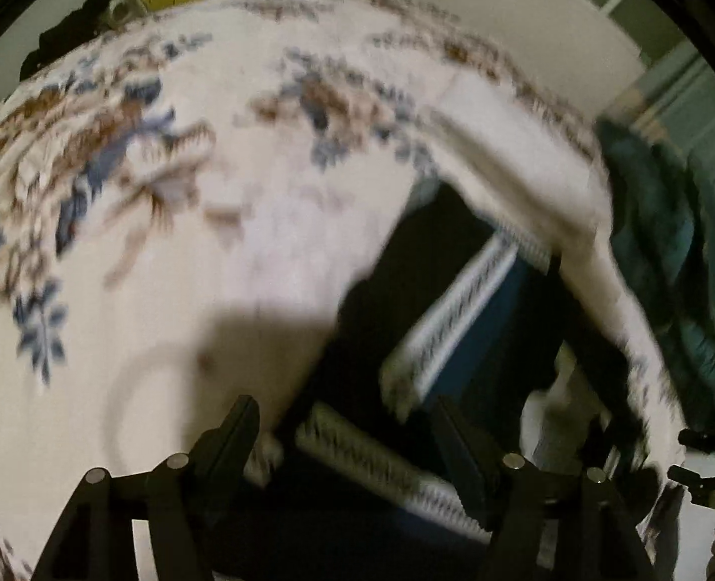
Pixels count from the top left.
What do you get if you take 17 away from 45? Taking 17 away from 45 leaves 28.
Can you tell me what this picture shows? A rumpled dark piece of clothing or cloth with pale patterned bands lies on a cream floral bedspread or similar cover, with black gripper fingers at the bottom edge and dark green fabric off to the right.
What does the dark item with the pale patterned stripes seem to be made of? It seems to be made of soft fabric.
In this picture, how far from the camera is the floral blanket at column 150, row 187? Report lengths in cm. 17.3 cm
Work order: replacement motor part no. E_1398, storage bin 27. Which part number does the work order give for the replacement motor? The work order gives part number E_1398.
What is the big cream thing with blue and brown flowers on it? It looks like a floral bedspread or a similar fabric cover.
